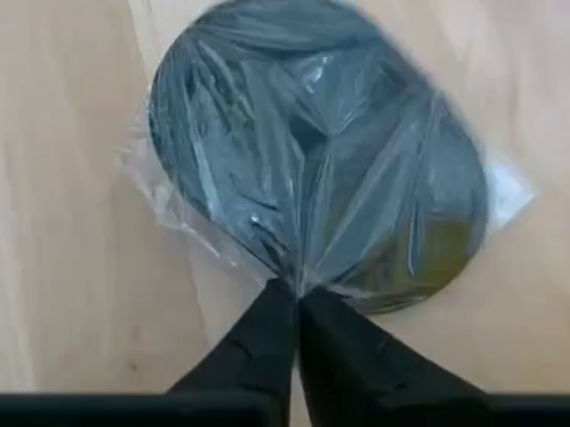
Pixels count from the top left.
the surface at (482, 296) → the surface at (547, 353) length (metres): 0.02
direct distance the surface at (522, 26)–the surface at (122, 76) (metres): 0.13
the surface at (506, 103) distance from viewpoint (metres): 0.15
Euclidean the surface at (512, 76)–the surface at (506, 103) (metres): 0.01
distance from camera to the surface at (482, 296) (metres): 0.13
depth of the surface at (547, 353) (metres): 0.13
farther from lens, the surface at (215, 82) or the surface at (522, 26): surface at (522, 26)
